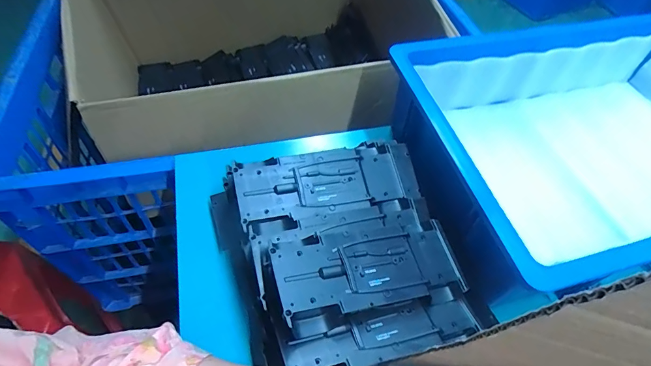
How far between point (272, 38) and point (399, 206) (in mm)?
676

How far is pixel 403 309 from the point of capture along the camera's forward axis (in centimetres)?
32.6

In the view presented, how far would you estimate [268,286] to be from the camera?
0.320 meters

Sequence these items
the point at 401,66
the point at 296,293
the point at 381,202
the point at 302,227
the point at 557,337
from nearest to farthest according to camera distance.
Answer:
the point at 557,337
the point at 296,293
the point at 302,227
the point at 381,202
the point at 401,66

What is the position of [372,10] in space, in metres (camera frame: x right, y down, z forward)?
(0.101, -0.376, 0.829)

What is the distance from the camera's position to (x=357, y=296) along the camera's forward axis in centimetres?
30.3

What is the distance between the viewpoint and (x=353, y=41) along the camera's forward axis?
90.6 centimetres

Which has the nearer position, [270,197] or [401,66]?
[270,197]

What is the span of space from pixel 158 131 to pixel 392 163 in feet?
1.076

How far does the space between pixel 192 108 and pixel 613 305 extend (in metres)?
0.480

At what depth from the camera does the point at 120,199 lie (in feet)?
1.831

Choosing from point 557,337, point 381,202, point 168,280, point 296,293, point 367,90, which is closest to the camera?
point 557,337

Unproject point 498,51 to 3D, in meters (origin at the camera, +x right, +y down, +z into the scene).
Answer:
(0.213, -0.162, 0.471)

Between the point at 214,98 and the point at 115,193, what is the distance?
0.196 m

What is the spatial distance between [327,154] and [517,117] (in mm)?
321

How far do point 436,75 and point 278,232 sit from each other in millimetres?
283

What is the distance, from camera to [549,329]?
0.127m

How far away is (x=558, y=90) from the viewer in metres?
0.572

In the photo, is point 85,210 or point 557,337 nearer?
point 557,337

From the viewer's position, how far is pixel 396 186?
0.407 m

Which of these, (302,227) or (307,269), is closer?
(307,269)

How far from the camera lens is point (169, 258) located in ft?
2.346

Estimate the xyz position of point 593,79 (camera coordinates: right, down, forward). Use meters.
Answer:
(0.403, -0.157, 0.575)
